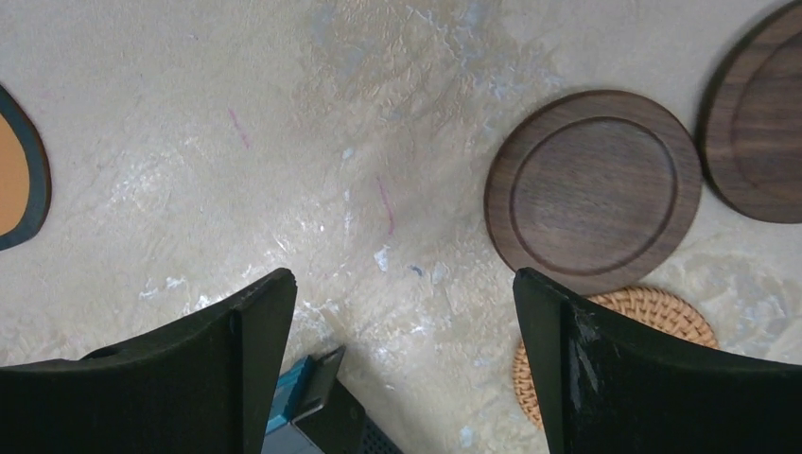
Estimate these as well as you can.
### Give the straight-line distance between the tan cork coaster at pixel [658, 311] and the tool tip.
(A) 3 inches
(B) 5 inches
B

